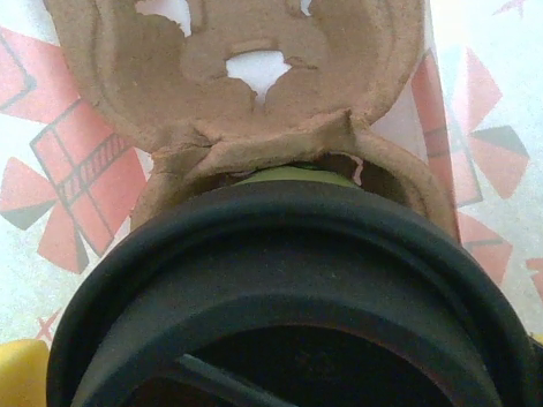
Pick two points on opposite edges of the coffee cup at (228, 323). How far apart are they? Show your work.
Physical span ≈ 8.1 cm
Endpoints: (60, 323), (520, 323)
Span in the image = 520 − 60 = 460 px
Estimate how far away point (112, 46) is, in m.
0.138
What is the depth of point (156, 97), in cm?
14.6
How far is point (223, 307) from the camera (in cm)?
6.2
